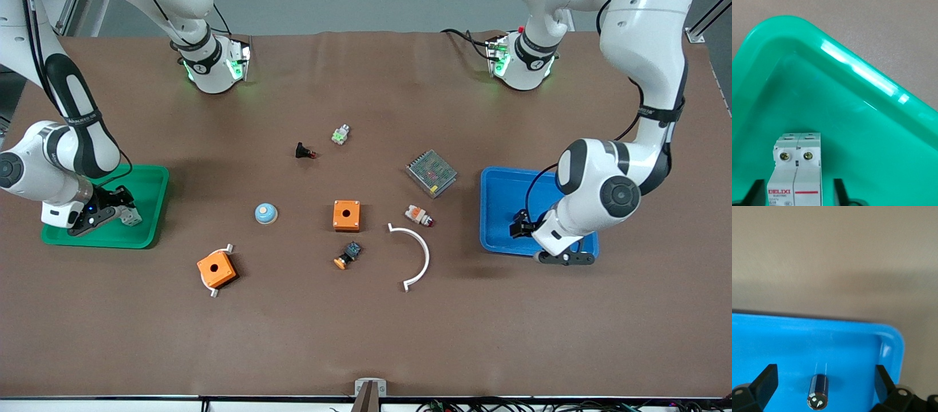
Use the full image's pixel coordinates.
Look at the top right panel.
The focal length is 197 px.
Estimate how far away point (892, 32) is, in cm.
16.3
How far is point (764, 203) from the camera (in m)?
0.152
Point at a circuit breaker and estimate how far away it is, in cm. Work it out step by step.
Location: (796, 189)
Edges: (766, 186), (821, 184)
Size in pixels = sqrt((821 - 766)^2 + (186 - 184)^2) = 55 px
True size ≈ 3.7 cm
Distance from the camera = focal length * true size / size in pixels = 197 * 3.7 / 55 = 13.3 cm
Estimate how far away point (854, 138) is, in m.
0.182
